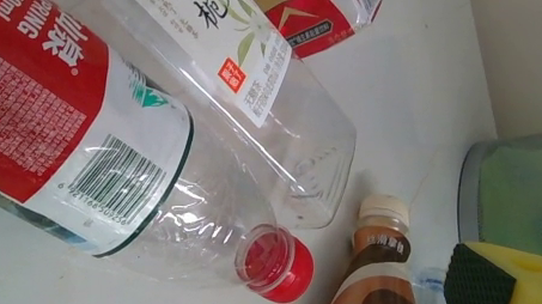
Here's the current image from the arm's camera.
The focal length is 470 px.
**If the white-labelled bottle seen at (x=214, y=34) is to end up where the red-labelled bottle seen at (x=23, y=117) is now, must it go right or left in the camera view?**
Left.

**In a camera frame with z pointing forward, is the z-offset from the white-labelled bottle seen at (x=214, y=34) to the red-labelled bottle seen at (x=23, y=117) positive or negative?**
Negative.

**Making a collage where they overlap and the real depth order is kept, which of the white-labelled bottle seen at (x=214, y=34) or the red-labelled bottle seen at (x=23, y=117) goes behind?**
The white-labelled bottle.

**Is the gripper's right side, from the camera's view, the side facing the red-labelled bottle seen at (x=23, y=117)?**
No.

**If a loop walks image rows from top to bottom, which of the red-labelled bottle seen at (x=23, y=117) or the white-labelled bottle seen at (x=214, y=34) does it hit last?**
The red-labelled bottle.

